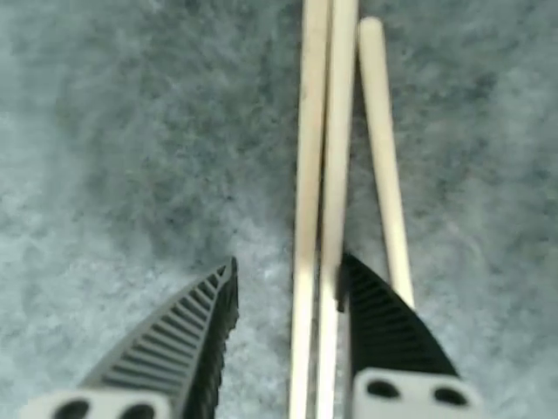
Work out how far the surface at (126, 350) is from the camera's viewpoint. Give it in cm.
Roughly 8.8 centimeters
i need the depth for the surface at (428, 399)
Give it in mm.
Roughly 71 millimeters
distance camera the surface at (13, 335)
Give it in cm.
Roughly 14.4 centimeters
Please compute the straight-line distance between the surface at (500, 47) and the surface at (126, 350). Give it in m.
Roughly 0.129 meters
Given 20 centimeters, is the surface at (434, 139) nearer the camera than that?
Yep
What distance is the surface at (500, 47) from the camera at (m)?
Roughly 0.115 meters
